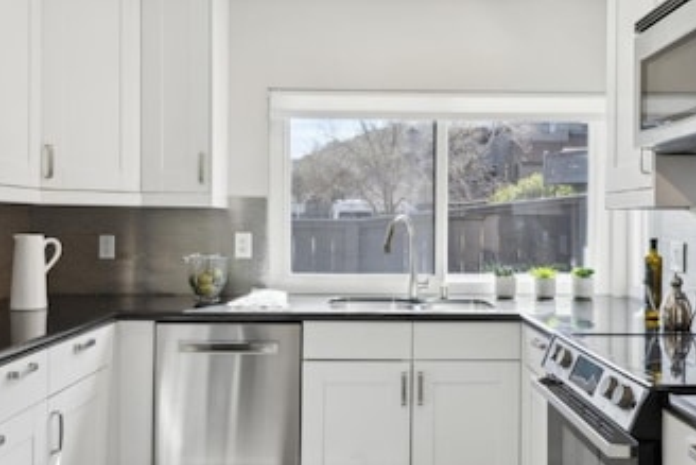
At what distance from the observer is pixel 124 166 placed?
10.8ft

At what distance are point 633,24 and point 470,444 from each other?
5.73ft

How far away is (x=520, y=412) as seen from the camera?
299 centimetres

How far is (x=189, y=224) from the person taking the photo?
3661 millimetres

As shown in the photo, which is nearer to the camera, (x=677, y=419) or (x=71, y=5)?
(x=677, y=419)

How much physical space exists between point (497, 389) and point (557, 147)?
140 cm

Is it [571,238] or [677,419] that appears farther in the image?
[571,238]

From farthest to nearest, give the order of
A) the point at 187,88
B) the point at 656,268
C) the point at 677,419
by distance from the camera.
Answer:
the point at 187,88, the point at 656,268, the point at 677,419

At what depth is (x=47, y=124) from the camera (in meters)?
3.15

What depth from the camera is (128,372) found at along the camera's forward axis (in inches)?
120

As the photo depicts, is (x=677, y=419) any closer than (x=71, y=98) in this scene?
Yes

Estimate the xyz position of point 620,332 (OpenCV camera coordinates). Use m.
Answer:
(0.90, 0.33, 2.37)

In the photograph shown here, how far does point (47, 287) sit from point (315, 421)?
5.00 feet

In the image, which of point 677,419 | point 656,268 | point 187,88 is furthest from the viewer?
point 187,88

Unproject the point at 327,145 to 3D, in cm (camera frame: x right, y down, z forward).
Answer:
(-10, -44, 377)

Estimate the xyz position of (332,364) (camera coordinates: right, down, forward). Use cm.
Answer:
(-6, 54, 303)

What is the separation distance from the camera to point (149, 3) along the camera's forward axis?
131 inches

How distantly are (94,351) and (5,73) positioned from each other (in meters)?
1.07

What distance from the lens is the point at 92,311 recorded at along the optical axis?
3066 mm

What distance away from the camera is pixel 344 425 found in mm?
3030

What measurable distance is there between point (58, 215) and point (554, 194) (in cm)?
246

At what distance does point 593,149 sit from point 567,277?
2.21 ft

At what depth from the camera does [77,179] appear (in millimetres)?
3221
